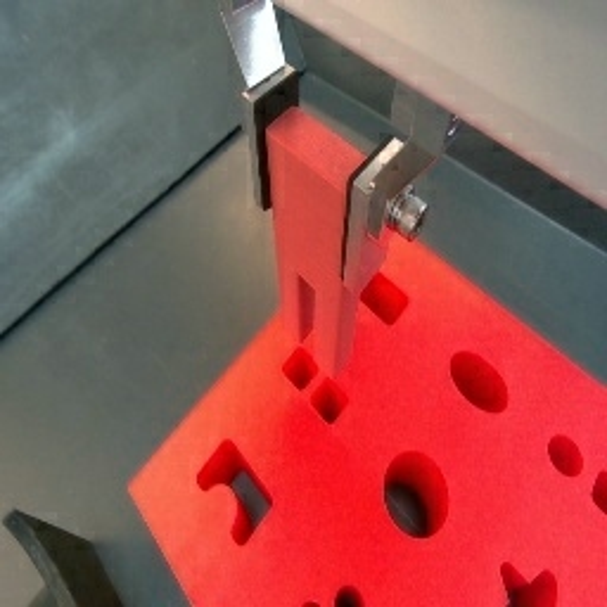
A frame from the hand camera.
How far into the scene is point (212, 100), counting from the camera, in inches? 16.1 in
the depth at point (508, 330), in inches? 9.5 in
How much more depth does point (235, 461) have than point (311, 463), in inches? 1.3 in
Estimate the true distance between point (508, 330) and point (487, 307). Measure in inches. 0.7 in
